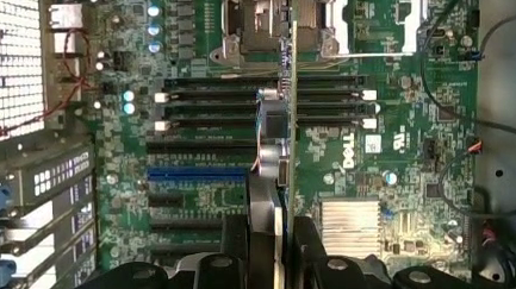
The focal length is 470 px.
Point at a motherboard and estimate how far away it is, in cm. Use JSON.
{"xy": [179, 55], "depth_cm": 34.3}
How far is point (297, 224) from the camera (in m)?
0.146
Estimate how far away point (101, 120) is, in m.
0.357
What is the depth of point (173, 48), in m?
0.348
